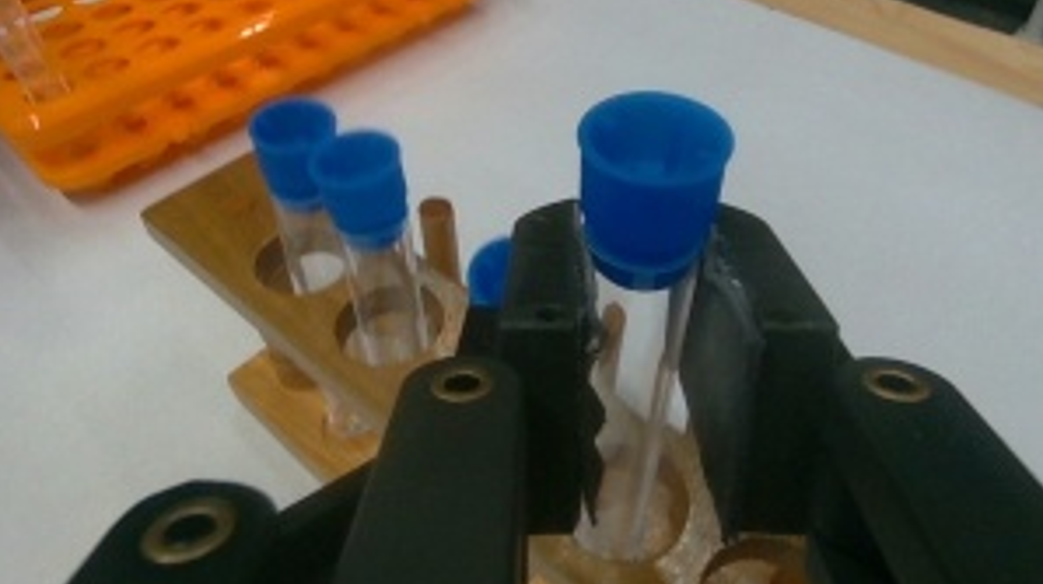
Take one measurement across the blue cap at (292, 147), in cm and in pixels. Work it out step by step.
Physical size ≈ 2.1 cm
Endpoints: (292, 99), (292, 204)
Apparent size = 204 − 99 = 105 px
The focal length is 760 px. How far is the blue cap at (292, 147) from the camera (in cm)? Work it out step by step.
Distance from the camera = focal length × physical size / apparent size = 760 × 2.1 / 105 = 15.2 cm
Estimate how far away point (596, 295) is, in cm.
8.3
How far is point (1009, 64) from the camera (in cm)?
42.2
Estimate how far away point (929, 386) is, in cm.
6.8
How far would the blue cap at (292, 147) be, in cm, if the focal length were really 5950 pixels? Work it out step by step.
Distance from the camera = focal length × physical size / apparent size = 5950 × 2.1 / 105 = 119.0 cm
